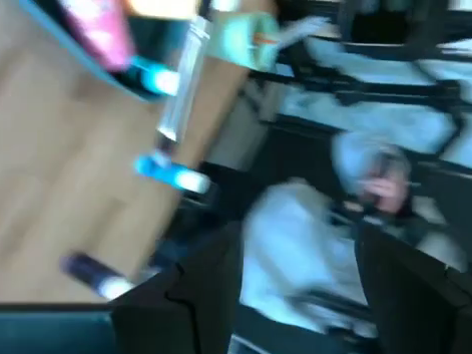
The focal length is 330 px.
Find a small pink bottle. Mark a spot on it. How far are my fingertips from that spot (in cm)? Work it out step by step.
Where the fingertips would meet: at (299, 240), depth ~ 11.0 cm
Small pink bottle: at (99, 26), depth ~ 30.9 cm
Forward = object depth - fingertip depth = 30.9 - 11.0 = 19.9 cm
Right of the fingertips ~ -17.3 cm
Down from the fingertips ~ -16.9 cm
Distance = sqrt(forward**2 + right**2 + down**2) = sqrt(19.9**2 + (-17.3)**2 + (-16.9)**2) = 31.3 cm
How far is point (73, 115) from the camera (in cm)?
37.0
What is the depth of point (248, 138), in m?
2.492
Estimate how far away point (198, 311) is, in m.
0.061
